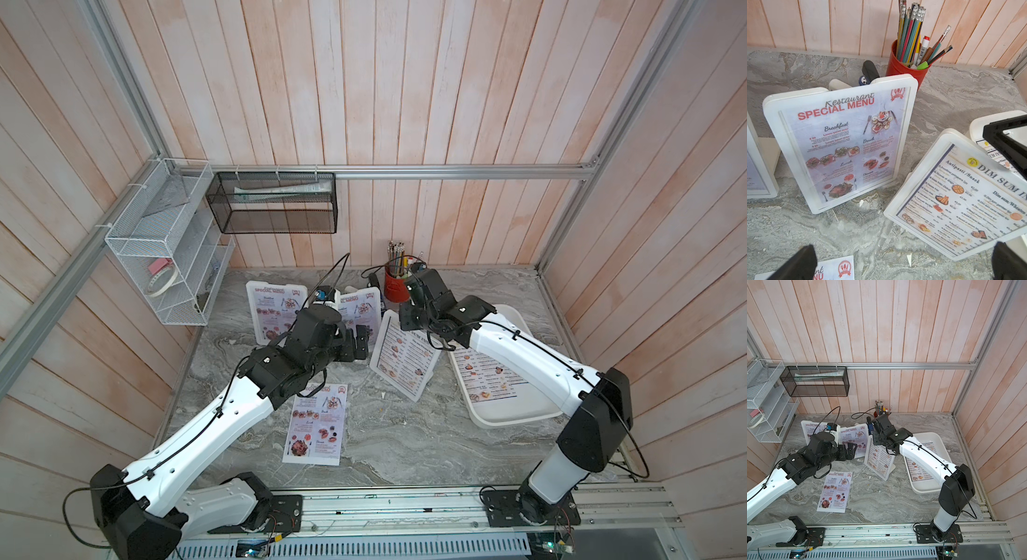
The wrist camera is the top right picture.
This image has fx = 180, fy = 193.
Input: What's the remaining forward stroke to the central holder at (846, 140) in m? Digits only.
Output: 0.148
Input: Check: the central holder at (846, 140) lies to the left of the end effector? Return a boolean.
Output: true
